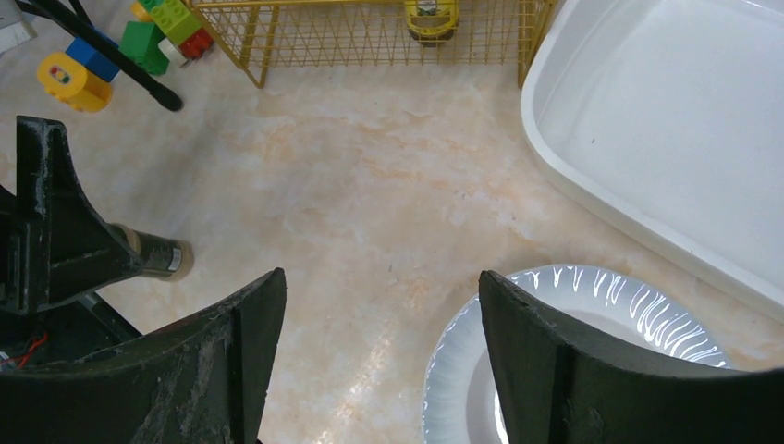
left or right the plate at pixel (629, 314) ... Right
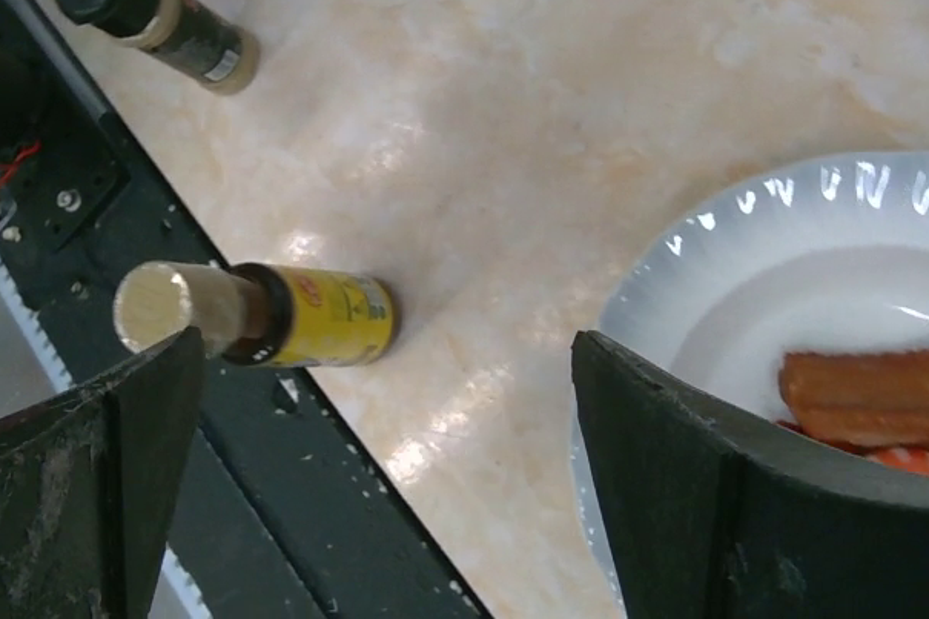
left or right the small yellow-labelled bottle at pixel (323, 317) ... Left
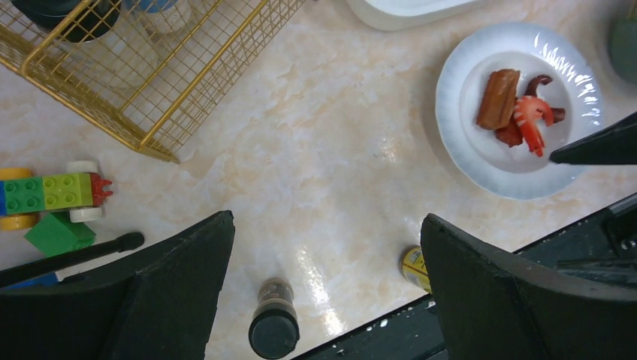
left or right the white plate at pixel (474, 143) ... Right
